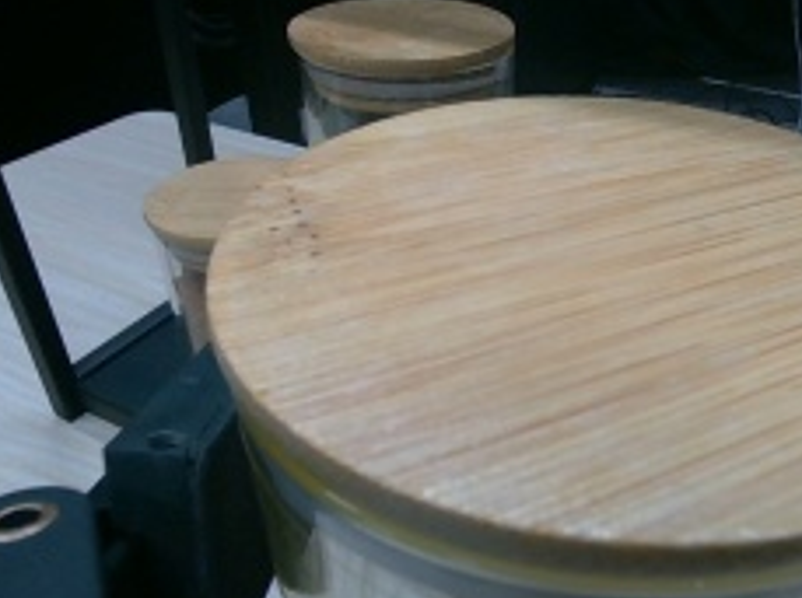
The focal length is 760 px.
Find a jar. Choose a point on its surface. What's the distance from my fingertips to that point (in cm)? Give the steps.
Where the fingertips would meet: pixel (552, 351), depth ≈ 11.2 cm
Jar: pixel (397, 54), depth ≈ 20.3 cm
Ahead = object depth − fingertip depth = 20.3 − 11.2 = 9.1 cm
Right of the fingertips ≈ -3.4 cm
Down from the fingertips ≈ -7.4 cm
Straight-line distance = √(ahead² + right² + down²) = √(9.1² + (-3.4)² + (-7.4)²) = 12.2 cm
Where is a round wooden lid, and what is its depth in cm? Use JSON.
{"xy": [625, 347], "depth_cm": 6.0}
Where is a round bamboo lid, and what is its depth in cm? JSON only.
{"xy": [190, 201], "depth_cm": 26.9}
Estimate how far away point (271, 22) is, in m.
1.565
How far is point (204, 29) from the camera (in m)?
1.575
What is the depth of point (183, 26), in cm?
31.7
